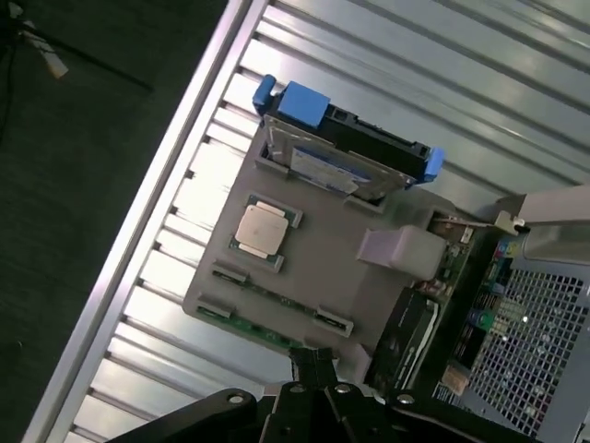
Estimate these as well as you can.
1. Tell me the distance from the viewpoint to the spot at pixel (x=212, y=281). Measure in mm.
357
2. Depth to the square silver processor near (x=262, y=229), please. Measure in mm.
346
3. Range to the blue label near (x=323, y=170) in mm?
285
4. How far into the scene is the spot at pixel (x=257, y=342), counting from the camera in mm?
358
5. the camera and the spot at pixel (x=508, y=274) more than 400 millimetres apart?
No
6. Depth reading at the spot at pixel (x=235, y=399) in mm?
100
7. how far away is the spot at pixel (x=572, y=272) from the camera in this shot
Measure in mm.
254
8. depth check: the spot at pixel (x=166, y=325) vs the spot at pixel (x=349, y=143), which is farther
spot at pixel (x=166, y=325)
